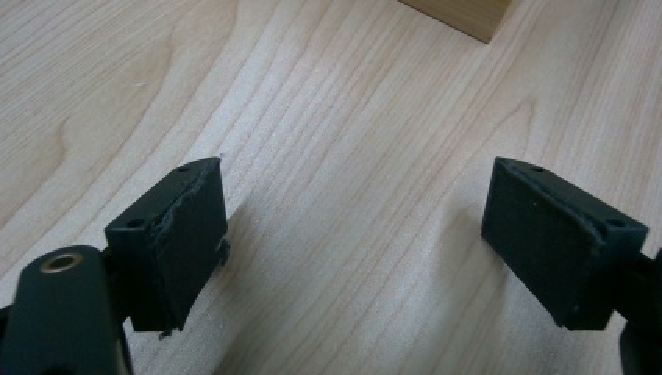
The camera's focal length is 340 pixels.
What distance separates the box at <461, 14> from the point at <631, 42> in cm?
7.0
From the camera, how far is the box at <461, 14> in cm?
13.0
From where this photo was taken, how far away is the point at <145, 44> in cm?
13.2
